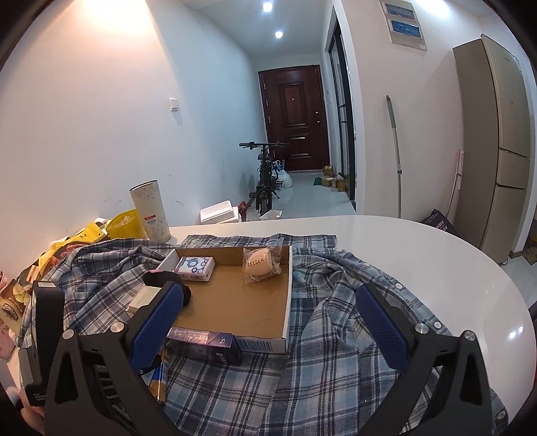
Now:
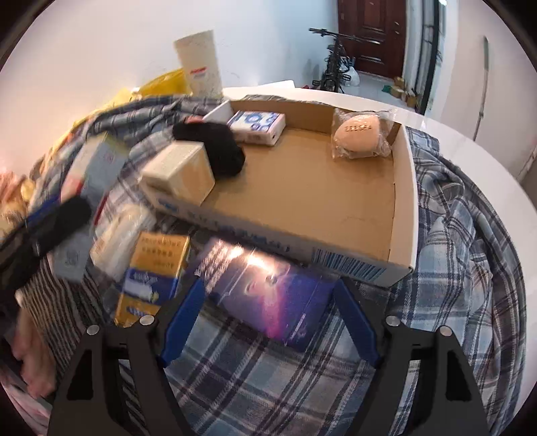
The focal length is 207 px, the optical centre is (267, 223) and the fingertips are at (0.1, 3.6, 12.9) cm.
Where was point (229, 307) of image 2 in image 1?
[192, 374]
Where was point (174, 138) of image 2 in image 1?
[144, 283]
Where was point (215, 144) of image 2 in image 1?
[170, 287]
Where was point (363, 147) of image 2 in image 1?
[263, 272]
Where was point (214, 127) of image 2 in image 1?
[168, 278]
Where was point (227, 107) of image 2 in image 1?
[174, 255]
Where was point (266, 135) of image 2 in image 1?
[202, 275]
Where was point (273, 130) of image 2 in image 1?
[205, 271]
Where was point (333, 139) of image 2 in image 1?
[244, 271]
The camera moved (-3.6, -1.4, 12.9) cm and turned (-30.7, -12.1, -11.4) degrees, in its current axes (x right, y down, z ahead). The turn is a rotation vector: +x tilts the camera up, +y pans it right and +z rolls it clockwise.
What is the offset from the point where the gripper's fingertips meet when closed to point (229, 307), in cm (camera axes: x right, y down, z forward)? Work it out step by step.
Same point in image 1: (192, 374)
Lens distortion: too large to triangulate
Depth ≈ 11.9 cm
Right of the camera ≈ -2.4 cm
Down from the camera ≈ 5.1 cm
Offset = (right, down, depth) - fingertips = (-2.4, 5.1, 11.9) - (0.1, 3.6, 12.9) = (-2.5, 1.5, -1.0) cm
Between the fingers? maybe
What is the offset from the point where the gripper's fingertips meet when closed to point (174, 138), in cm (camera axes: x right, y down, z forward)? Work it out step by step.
Same point in image 1: (144, 283)
Lens distortion: too large to triangulate
Depth ≈ 18.2 cm
Right of the camera ≈ -9.5 cm
Down from the camera ≈ -8.8 cm
Offset = (right, down, depth) - fingertips = (-9.5, -8.8, 18.2) - (0.1, 3.6, 12.9) = (-9.6, -12.4, 5.3) cm
Between the fingers? no
